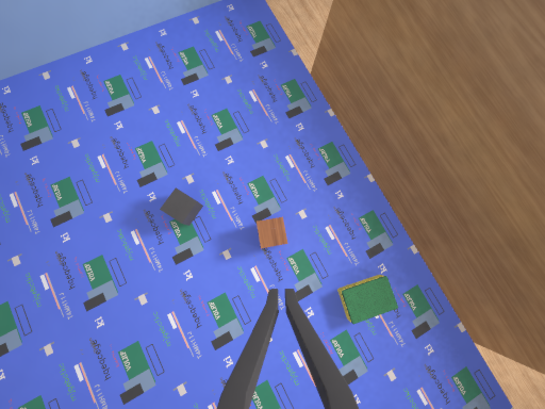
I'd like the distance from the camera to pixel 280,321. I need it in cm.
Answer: Approximately 40.9 cm.
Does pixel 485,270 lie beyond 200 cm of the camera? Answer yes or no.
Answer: No
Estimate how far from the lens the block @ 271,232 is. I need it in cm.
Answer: About 38.9 cm from the camera.
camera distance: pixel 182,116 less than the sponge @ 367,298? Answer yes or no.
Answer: No
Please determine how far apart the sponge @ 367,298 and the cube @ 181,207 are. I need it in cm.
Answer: Straight line: 36.0 cm.
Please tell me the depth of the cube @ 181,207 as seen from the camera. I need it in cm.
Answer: Somewhere near 38.8 cm.
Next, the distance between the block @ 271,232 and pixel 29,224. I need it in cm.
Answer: roughly 43.6 cm
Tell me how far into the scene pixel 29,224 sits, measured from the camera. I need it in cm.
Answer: It's 40.9 cm away.
